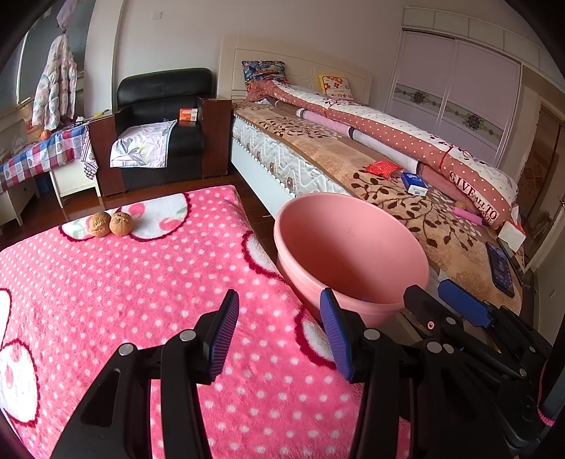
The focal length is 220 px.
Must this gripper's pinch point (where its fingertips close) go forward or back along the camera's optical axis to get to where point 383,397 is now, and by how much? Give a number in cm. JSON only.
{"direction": "back", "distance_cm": 8.5}

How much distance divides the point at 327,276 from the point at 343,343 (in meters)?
0.387

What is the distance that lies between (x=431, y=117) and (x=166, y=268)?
2.990 m

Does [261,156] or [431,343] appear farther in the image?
[261,156]

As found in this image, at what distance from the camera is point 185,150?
115.3 cm

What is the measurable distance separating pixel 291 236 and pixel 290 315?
0.147m

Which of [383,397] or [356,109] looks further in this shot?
[356,109]

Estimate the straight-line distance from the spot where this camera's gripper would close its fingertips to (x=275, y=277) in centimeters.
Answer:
10.4

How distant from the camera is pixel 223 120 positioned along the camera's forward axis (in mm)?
1161

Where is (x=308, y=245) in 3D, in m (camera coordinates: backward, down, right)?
(-0.388, 0.010, 0.048)

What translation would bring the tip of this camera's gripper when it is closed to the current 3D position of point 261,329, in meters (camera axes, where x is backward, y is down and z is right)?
(-0.066, 0.051, -0.019)

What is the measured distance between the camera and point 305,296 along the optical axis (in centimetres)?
22.5

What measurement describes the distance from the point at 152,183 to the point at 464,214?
1547 mm

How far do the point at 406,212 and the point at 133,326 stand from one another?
20.20 inches

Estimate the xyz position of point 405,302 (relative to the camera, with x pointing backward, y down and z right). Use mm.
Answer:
(-136, 45, 91)

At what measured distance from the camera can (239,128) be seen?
1.150 metres

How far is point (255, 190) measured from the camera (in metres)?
1.135

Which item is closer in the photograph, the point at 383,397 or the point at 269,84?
the point at 383,397

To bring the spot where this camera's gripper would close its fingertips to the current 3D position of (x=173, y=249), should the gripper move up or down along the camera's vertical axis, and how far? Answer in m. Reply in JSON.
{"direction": "up", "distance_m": 0.023}

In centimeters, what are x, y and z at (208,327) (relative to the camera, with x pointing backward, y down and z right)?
(-8.3, 3.7, -3.1)

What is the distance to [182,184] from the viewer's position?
129.2 centimetres

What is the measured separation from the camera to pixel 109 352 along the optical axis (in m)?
0.140

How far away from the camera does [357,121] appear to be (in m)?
0.716

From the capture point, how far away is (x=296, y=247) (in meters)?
0.363

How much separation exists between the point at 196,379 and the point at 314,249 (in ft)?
1.167

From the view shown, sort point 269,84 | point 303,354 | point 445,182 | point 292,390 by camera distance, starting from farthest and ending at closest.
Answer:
point 269,84 > point 445,182 > point 303,354 > point 292,390

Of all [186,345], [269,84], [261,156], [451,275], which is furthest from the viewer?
[269,84]
